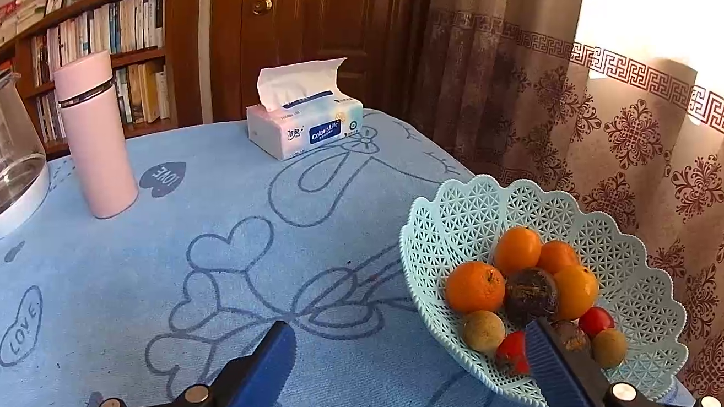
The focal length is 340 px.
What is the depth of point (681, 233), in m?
0.43
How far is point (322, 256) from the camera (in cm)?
25.0
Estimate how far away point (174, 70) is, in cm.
79.3
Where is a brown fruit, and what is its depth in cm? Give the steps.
Location: (482, 329)
Opposite edges: (472, 348), (494, 313)
Size in pixels = √((494 - 472)² + (348 - 313)²) = 41 px
True size ≈ 2.4 cm
Distance = focal length × true size / size in pixels = 340 × 2.4 / 41 = 19.9 cm
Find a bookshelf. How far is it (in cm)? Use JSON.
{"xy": [179, 53], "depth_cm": 79.4}
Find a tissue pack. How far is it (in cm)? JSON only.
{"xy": [323, 120], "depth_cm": 37.5}
